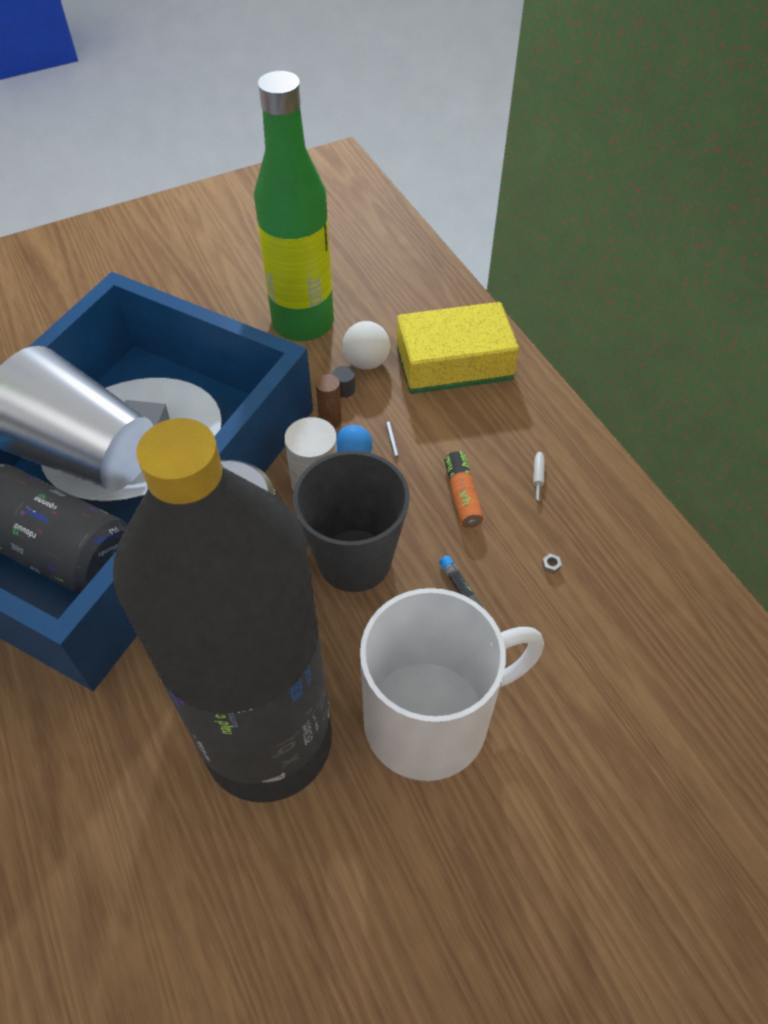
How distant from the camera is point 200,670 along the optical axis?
15.03 inches

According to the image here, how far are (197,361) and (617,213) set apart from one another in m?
0.530

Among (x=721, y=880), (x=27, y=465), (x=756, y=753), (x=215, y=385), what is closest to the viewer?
(x=721, y=880)

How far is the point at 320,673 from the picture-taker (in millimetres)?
474

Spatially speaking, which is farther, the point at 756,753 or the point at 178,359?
the point at 178,359

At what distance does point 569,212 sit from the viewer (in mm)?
1053

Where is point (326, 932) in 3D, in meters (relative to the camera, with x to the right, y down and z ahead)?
(-0.035, 0.253, 0.506)

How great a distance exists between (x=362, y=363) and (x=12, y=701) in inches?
15.44

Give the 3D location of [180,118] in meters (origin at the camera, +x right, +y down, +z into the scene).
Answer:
(-0.627, -1.212, 2.596)

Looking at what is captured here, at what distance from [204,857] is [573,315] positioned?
854 millimetres

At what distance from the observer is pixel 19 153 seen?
2488 mm

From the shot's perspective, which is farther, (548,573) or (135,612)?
(548,573)

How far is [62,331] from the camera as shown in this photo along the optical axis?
0.695 m

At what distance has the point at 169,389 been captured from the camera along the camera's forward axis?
733 millimetres

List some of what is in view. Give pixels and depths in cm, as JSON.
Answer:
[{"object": "nut", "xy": [554, 560], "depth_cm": 65.3}, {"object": "plug", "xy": [538, 474], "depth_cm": 69.4}]

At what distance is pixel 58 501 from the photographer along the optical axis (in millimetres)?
612

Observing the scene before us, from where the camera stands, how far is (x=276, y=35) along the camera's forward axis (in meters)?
2.892

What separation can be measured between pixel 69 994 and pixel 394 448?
0.446 meters
